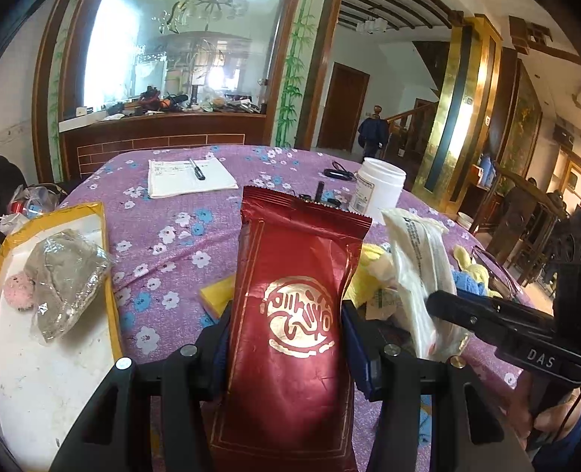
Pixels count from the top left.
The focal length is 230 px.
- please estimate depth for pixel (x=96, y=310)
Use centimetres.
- 15 centimetres.
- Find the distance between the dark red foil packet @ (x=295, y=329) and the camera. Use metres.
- 0.09 metres.
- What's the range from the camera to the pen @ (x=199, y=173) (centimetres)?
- 45 centimetres.
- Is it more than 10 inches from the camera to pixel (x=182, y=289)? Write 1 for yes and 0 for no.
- 0
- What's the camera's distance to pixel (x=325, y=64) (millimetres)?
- 1068 millimetres.
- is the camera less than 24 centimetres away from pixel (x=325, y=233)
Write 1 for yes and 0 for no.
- 1
